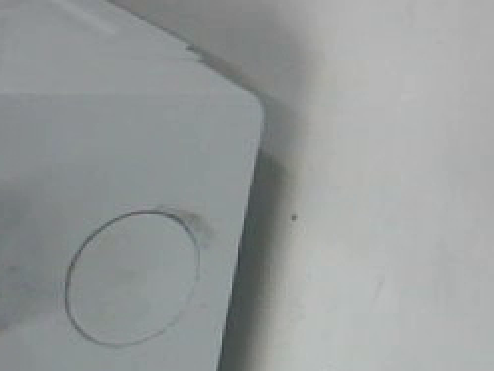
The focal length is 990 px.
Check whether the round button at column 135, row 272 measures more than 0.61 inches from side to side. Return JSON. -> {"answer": true}
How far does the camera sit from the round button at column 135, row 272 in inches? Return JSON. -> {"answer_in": 9.4}
